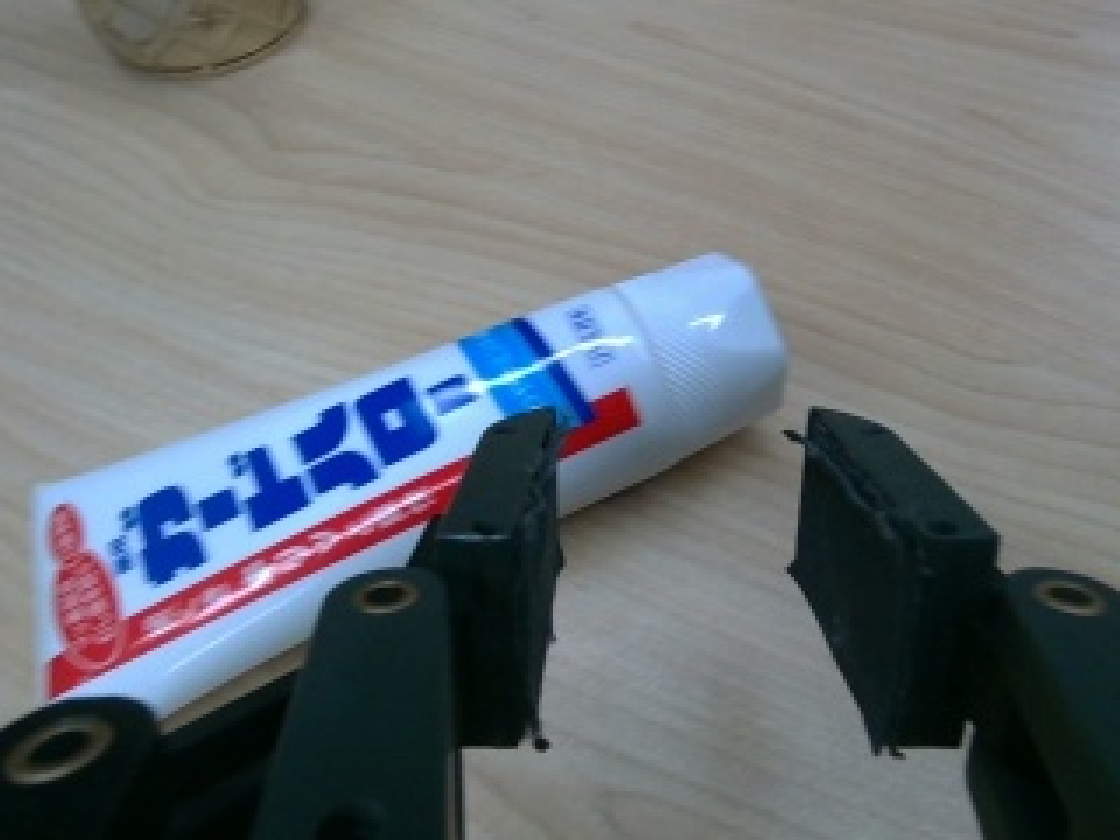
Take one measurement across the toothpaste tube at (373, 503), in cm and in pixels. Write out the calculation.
Real size ≈ 14.7 cm
Edge pixels: (40, 622), (785, 357)
Size in the image = √((785 - 40)² + (622 - 357)²) = 791 px
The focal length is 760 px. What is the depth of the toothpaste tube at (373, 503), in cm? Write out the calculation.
Distance = focal length × real size / size in the image = 760 × 14.7 / 791 = 14.1 cm
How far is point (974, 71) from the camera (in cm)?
25.0
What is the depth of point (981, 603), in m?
0.071
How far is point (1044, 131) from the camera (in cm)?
23.2
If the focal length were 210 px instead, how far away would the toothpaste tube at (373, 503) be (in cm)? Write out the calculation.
Distance = focal length × real size / size in the image = 210 × 14.7 / 791 = 3.9 cm
